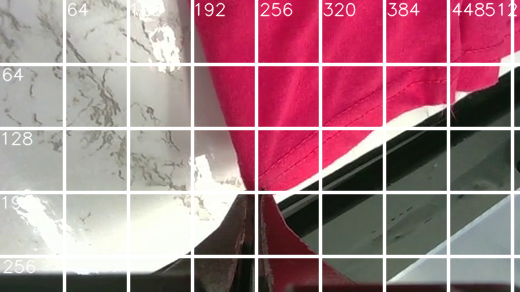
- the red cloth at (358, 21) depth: 15 centimeters
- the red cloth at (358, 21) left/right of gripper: right
